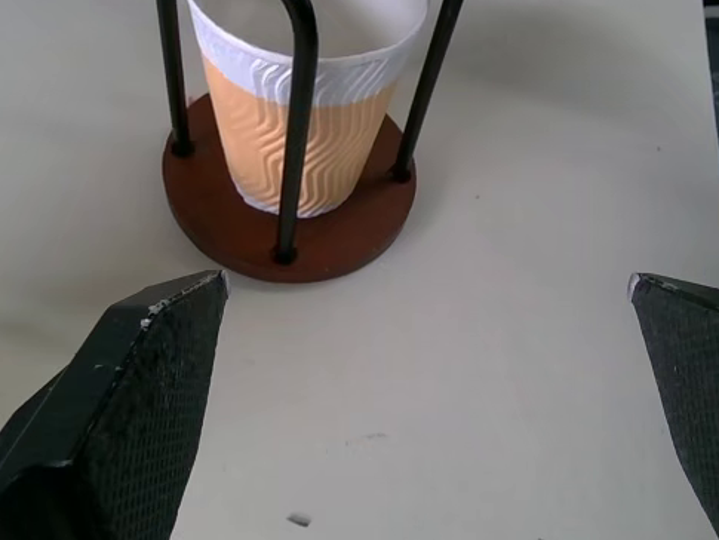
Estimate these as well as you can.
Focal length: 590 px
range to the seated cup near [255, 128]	18 centimetres.
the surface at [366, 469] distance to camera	19 centimetres.
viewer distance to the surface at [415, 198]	25 centimetres.
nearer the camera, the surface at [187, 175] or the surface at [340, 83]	The surface at [340, 83].
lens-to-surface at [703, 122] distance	31 centimetres.
